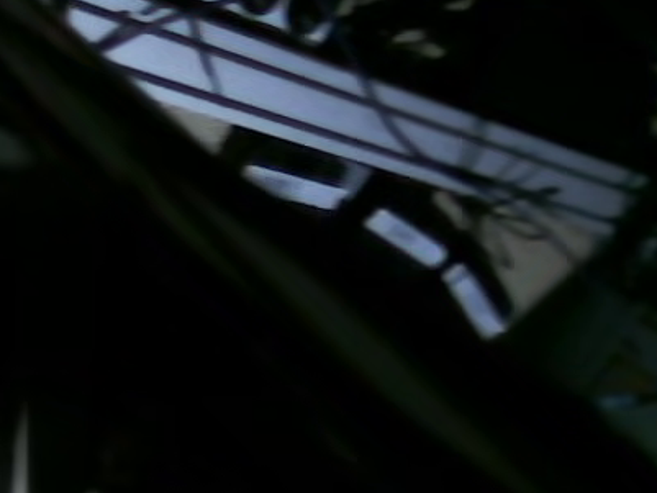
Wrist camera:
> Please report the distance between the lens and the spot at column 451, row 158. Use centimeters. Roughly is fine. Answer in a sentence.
The spot at column 451, row 158 sits about 72 centimeters away.
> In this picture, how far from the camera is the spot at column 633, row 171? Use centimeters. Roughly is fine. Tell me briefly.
82 centimeters or so.
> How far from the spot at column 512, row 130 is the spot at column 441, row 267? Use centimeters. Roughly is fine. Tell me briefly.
~15 centimeters
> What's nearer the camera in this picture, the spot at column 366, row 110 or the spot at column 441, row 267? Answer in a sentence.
The spot at column 366, row 110 sits closer.
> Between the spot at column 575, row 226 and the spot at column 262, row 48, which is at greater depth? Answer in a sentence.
The spot at column 575, row 226 lies farther out.
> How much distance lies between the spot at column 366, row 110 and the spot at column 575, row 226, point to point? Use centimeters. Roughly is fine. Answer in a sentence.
I'd say 26 centimeters.
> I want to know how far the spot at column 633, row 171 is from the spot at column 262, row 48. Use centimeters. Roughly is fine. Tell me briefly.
Roughly 36 centimeters.
